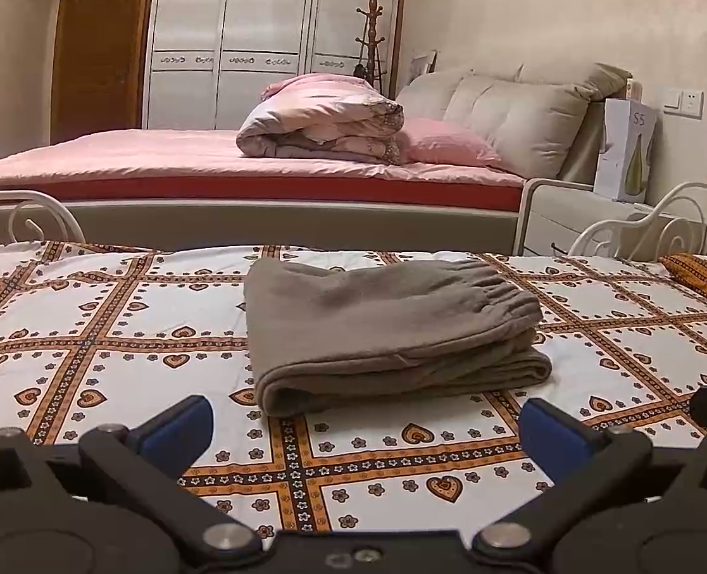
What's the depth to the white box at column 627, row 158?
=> 1.30 m
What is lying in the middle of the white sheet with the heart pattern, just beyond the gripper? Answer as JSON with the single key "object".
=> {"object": "folded grey-brown pants"}
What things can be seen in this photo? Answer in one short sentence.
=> There are folded grey-brown pants on a patterned sheet, a pink bed with a bundled quilt and pillows, a white box on a nightstand, a wardrobe and a coat stand.
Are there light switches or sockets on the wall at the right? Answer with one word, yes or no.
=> Yes
